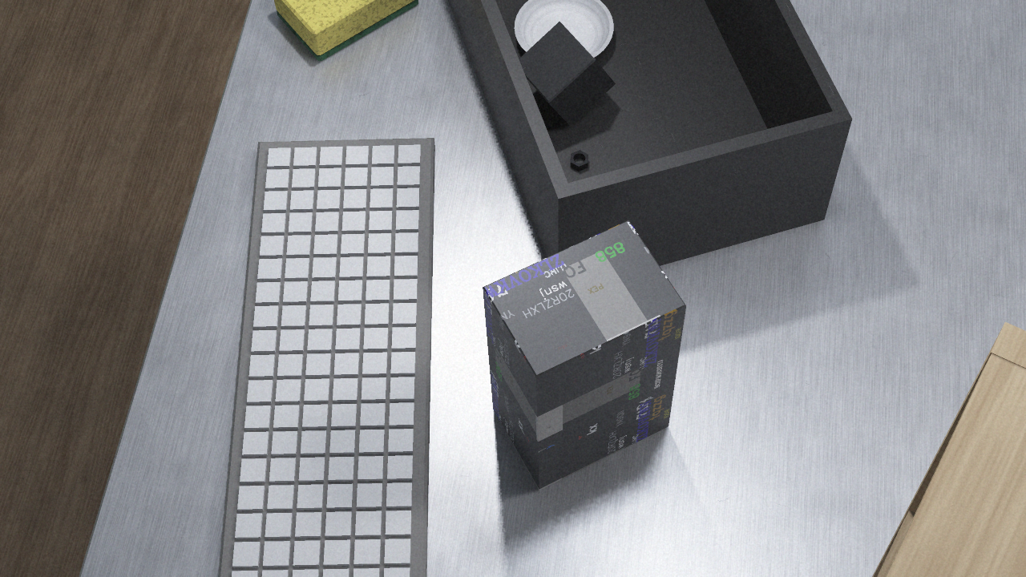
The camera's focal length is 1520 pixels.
The keyboard at x=334, y=364 lies at a distance from the box at x=583, y=353 of about 23.0 cm.
Depth comparison of the nut at x=576, y=156 and the box at x=583, y=353: the farther is the nut.
Relative to the camera, the block at x=565, y=73 sits at a depth of 108.6 cm.
The segment joining the nut at x=576, y=156 and the block at x=565, y=73 has a length of 6.4 cm.
Taking depth into account, point x=567, y=58 and point x=30, y=564 are 102.1 cm apart.
The camera sees the keyboard at x=334, y=364 at a depth of 101.7 cm.
The distance from the camera to point x=30, y=564 is 175.8 cm.
Judging by eye, point x=567, y=58 is 108.8 cm from the camera.
